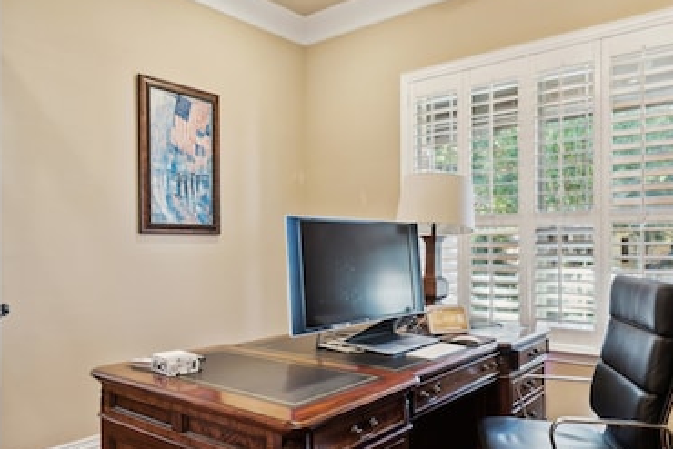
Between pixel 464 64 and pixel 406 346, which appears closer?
pixel 406 346

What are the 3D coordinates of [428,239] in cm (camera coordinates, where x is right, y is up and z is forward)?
(48, -8, 277)

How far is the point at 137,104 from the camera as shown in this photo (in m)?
3.43

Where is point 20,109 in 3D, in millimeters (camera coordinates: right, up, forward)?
(-1599, 578, 2955)

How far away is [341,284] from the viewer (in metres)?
2.08

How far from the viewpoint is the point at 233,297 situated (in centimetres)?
391

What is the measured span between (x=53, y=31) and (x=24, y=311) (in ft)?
4.90

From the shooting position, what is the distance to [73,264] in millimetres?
3124

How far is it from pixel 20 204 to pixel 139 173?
2.18 ft

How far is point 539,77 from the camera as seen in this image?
314cm

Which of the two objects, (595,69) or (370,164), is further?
(370,164)

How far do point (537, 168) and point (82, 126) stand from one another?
2609 mm

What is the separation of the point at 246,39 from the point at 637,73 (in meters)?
2.65

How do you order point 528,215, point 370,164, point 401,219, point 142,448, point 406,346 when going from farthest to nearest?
point 370,164 → point 528,215 → point 401,219 → point 406,346 → point 142,448

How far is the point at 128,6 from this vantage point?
134 inches

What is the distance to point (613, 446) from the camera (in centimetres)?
187

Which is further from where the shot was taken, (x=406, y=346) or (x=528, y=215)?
(x=528, y=215)

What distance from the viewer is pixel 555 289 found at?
301cm

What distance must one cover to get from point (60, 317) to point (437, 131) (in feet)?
8.28

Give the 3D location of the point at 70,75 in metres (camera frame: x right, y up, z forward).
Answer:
(-1.44, 0.81, 3.14)

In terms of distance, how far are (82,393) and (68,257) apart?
0.78 metres

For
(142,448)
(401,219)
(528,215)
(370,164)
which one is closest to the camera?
(142,448)

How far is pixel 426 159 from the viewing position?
3.71 metres
